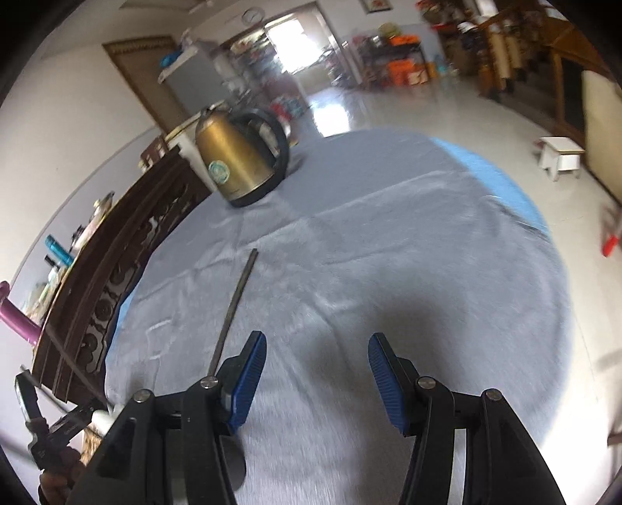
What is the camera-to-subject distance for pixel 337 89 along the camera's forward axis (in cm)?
350.0

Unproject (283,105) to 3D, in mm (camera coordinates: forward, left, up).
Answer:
(3269, 531, 2820)

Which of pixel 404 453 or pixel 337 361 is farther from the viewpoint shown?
pixel 337 361

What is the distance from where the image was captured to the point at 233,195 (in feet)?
1.510

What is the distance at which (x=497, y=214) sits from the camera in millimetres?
211

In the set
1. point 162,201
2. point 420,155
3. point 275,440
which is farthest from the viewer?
point 162,201

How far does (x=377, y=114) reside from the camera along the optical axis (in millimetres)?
2160

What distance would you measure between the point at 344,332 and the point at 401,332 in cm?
5.4

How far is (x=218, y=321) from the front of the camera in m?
0.302

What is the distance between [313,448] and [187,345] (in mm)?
235

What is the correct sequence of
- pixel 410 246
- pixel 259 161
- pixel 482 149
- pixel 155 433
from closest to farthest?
1. pixel 155 433
2. pixel 410 246
3. pixel 259 161
4. pixel 482 149

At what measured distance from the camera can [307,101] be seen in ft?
11.777

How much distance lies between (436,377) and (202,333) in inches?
11.55

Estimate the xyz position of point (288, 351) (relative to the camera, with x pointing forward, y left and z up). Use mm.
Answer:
(233, 27, -79)

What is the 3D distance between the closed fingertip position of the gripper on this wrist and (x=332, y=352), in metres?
0.093

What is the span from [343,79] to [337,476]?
494.6 cm

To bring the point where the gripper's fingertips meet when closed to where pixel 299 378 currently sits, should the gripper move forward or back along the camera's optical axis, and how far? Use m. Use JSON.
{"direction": "forward", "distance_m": 0.081}

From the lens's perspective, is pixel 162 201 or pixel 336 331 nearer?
pixel 336 331

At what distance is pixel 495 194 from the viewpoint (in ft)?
0.750

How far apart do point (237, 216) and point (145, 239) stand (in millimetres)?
402

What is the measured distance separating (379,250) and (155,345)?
1.272 feet

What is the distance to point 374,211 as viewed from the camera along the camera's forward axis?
0.990 ft

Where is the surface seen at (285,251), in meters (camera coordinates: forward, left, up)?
(0.326, 0.040, 0.030)

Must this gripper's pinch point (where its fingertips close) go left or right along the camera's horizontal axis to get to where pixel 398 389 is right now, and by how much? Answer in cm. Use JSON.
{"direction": "right", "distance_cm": 2.9}

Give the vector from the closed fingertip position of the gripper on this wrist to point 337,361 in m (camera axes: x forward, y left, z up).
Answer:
(0.077, -0.019, -0.043)

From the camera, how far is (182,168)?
2.611ft
